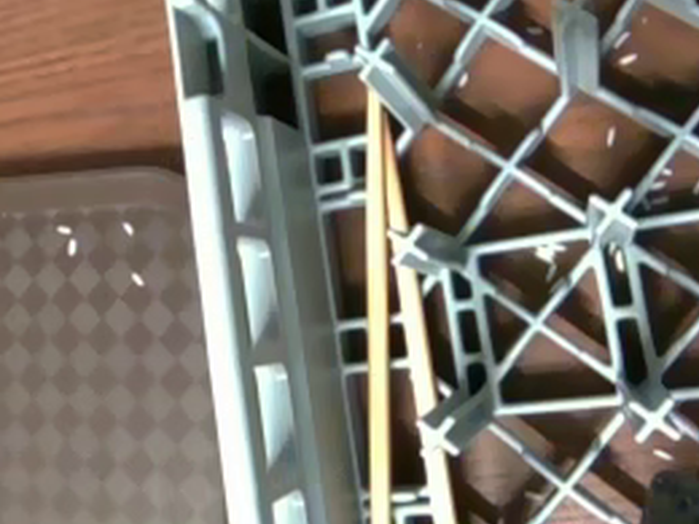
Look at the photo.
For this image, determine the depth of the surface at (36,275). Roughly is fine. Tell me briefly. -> Close to 376mm.
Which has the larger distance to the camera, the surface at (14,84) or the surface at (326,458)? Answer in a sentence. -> The surface at (14,84) is further away.
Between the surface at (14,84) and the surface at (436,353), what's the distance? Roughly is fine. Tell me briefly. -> Somewhere around 230mm.
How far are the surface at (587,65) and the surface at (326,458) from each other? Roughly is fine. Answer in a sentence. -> The distance is about 150mm.
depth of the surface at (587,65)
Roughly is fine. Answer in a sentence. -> It's 278mm away.
